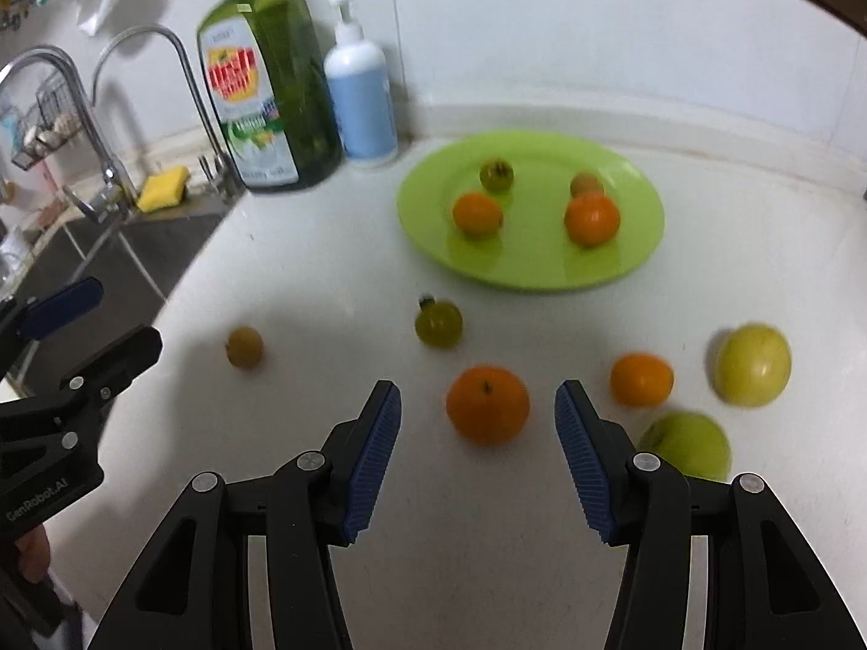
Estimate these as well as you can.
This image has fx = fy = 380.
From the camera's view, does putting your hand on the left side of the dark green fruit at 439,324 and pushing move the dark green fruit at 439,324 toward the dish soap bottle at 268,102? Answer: No
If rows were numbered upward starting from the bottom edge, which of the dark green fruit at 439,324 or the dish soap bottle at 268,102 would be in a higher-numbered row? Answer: The dish soap bottle
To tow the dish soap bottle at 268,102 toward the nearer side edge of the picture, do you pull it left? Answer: Yes
